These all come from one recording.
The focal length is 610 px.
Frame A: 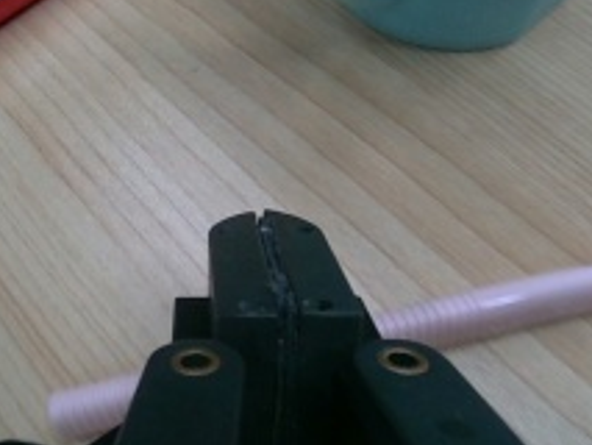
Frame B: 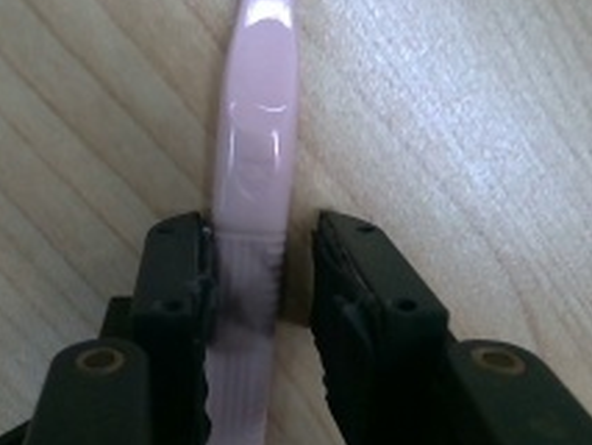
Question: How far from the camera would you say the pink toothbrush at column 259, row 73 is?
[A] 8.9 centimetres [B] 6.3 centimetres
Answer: A

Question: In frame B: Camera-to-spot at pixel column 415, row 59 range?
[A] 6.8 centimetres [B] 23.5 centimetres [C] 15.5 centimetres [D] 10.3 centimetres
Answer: D

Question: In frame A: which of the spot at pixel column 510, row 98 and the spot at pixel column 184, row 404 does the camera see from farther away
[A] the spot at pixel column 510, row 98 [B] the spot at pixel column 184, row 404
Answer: A

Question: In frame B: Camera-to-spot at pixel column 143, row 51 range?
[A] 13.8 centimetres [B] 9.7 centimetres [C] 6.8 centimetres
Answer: B

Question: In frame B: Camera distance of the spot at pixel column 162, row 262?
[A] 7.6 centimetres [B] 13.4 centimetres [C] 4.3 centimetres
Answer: A

